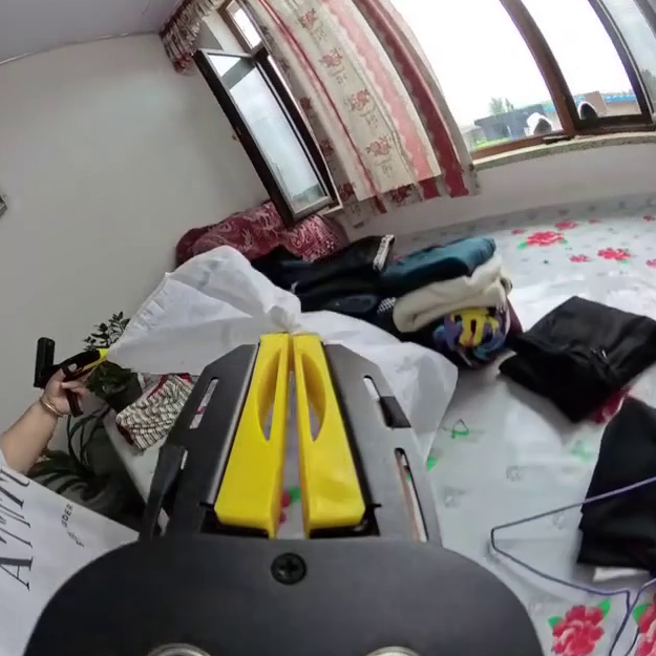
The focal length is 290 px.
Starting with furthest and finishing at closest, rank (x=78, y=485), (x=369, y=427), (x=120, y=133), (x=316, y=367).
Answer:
(x=120, y=133) > (x=78, y=485) > (x=316, y=367) > (x=369, y=427)

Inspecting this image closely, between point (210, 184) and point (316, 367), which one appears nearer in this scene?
point (316, 367)

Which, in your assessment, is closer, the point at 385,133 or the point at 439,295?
the point at 439,295

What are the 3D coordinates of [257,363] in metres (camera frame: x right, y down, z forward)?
(-0.024, 0.012, 0.099)

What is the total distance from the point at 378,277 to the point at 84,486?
153.4cm

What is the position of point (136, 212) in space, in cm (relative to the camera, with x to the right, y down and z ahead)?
(-101.9, -65.4, 132.6)

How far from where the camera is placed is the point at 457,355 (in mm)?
623

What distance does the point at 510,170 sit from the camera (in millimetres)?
1236

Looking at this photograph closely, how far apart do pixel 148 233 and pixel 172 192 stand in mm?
303

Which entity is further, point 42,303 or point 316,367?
point 42,303

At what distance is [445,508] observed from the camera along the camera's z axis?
371 mm

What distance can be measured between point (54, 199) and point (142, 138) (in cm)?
64.9

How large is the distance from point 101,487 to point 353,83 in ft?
7.880

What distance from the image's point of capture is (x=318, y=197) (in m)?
1.733

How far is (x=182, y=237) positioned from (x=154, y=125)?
78.1 centimetres

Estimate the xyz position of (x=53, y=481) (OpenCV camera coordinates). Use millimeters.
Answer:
(-1201, 685, 821)

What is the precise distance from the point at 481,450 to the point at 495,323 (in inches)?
9.51

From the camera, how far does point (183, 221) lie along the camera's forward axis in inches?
60.06

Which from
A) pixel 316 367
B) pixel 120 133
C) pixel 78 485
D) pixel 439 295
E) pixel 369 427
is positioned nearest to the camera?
pixel 369 427

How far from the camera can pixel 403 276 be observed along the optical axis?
625 mm

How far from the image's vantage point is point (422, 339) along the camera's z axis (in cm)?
63.2

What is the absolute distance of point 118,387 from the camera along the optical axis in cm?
94.8

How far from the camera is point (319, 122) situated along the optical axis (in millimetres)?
1420
